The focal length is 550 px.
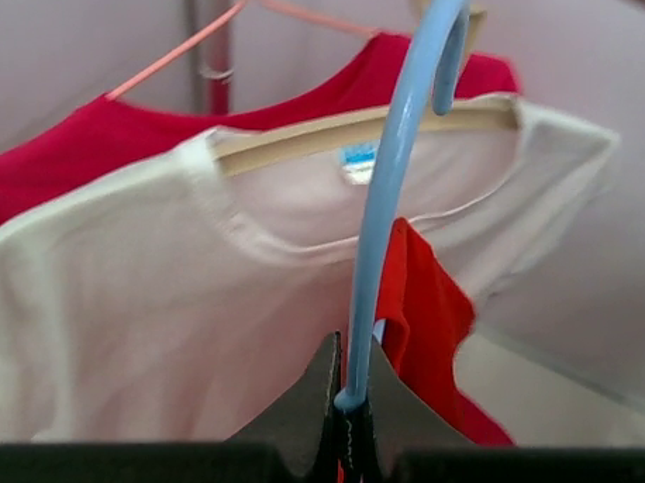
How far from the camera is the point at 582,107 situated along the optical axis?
1.579ft

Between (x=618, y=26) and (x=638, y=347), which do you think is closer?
(x=618, y=26)

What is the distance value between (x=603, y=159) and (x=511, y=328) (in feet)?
1.229

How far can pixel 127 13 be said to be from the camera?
52.3 cm

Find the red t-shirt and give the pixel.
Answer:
(430, 318)

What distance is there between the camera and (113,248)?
0.262 m

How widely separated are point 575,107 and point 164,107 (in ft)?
1.424

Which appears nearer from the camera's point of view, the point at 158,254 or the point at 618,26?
the point at 158,254

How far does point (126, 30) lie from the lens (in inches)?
20.98

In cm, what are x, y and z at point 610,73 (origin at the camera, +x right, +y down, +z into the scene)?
(24.0, -14.0, 45.2)

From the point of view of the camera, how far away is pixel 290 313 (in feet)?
1.150

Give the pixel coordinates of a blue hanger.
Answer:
(387, 176)

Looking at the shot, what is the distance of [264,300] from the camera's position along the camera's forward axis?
331 mm

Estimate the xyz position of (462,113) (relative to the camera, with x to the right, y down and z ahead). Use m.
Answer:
(0.072, -0.066, 0.283)

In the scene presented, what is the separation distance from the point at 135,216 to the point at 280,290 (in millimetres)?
104

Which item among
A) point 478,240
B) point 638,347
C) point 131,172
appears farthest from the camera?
point 638,347

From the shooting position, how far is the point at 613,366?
66.8cm

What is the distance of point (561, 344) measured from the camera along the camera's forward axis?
686 millimetres

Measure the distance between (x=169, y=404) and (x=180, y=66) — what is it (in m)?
0.416
